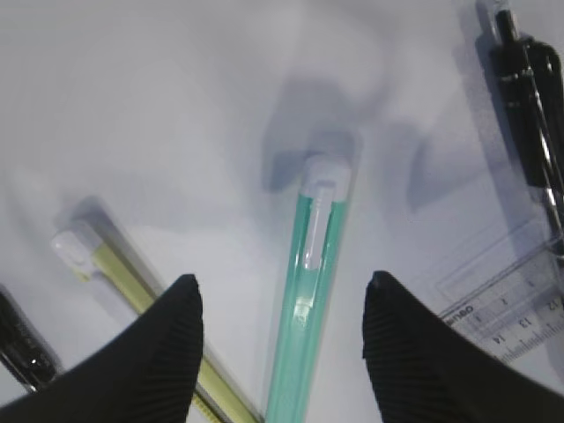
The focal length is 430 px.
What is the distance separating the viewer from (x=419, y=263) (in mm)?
154

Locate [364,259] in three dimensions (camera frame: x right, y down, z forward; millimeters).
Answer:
(29, 23, 156)

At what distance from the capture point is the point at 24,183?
6.54 inches

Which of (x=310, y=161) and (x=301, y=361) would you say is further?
(x=301, y=361)

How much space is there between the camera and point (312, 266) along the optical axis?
14.6 centimetres

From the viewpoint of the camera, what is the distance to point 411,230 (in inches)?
5.90

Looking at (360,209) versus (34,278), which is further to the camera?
(34,278)

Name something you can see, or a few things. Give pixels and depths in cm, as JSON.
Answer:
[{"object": "yellow knife", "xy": [124, 269], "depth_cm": 16.5}, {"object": "ruler", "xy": [511, 308], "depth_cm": 14.4}]

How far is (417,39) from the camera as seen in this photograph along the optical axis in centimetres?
12.9

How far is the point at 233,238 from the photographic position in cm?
16.1

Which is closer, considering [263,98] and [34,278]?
[263,98]

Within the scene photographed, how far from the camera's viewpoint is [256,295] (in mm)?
168

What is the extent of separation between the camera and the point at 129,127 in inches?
5.97

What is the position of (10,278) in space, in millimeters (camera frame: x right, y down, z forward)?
(-115, 35, 183)

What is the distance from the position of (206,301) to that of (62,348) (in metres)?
0.075

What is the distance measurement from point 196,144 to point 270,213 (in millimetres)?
36

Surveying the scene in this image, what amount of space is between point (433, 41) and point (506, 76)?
0.075 ft

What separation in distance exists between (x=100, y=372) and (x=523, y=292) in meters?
0.129
